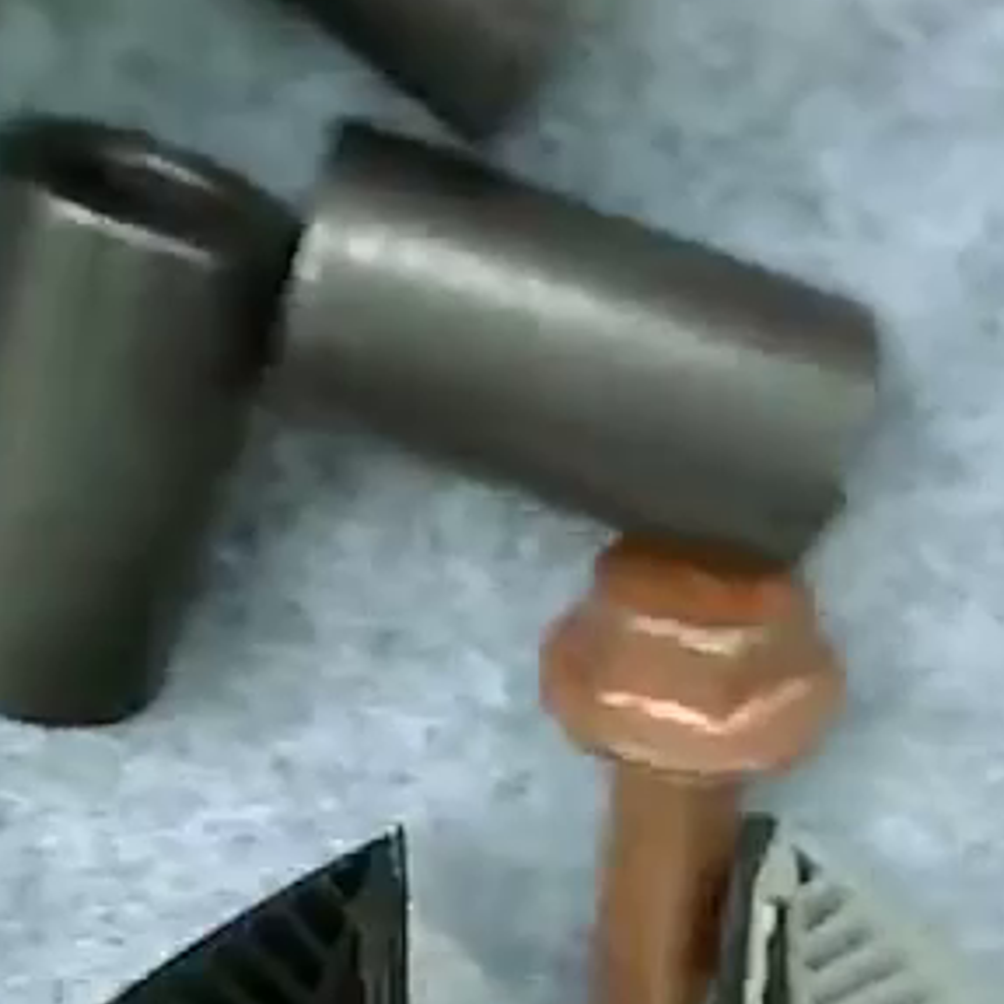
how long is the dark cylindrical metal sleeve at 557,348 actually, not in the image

3.1 cm

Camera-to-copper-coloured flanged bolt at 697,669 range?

9.6 cm

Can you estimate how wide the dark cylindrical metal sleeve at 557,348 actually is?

1.5 cm

